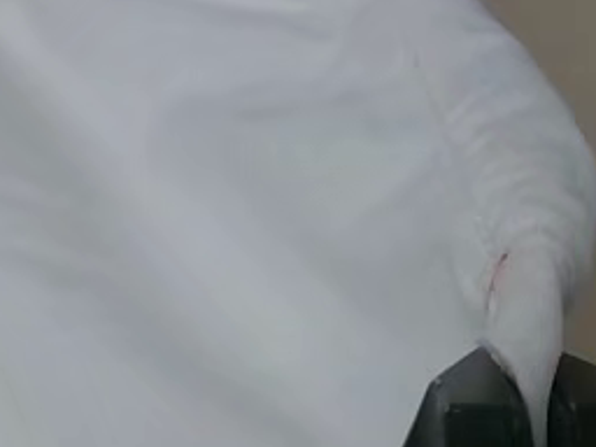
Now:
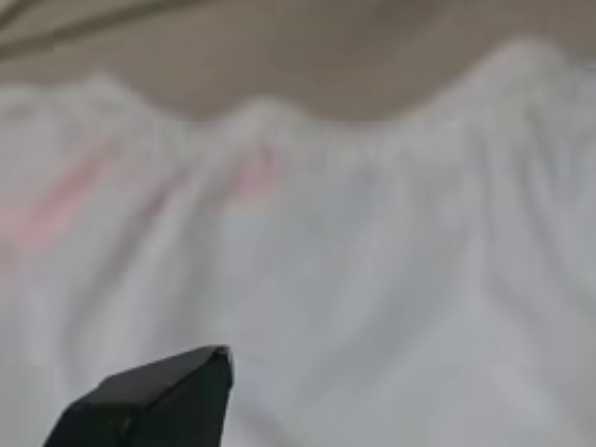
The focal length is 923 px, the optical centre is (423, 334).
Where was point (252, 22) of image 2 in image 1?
out of view
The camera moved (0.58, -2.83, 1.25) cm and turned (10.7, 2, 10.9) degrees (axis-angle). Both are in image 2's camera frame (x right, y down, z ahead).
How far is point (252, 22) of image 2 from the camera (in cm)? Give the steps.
Same point in image 1: out of view, so can't triangulate
Estimated depth ≈ 42.6 cm
